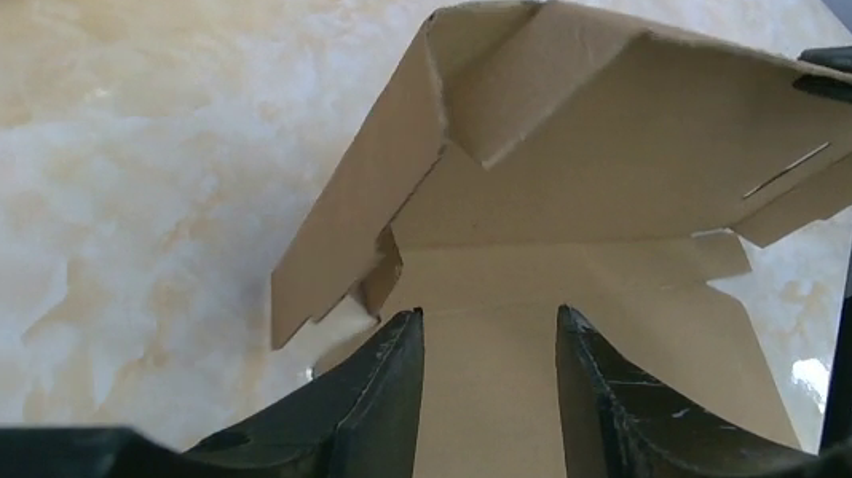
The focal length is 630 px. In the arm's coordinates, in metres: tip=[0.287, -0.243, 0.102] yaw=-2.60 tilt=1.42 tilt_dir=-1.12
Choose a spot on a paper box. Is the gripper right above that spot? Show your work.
Paper box: at (551, 155)
Where the gripper would land: (367, 411)
Gap right in the picture ≈ 0.031 m
Gap up in the picture ≈ 0.073 m
Picture right, in the arm's axes = (cos(yaw), sin(yaw)) = (cos(-2.60), sin(-2.60)) = (-0.857, -0.516)
Picture up, in the arm's axes = (-sin(yaw), cos(yaw)) = (0.516, -0.857)
Move = gap right × picture right + gap up × picture up = 0.031 × (-0.857, -0.516) + 0.073 × (0.516, -0.857) = (0.011, -0.079) m
Target = tip + move = (0.287, -0.243) + (0.011, -0.079) = (0.298, -0.322) m
Length of the move = √(0.011² + (-0.079)²) = 0.080 m
Lined up (within 0.02 m)? 0.080 ≥ 0.02, so no
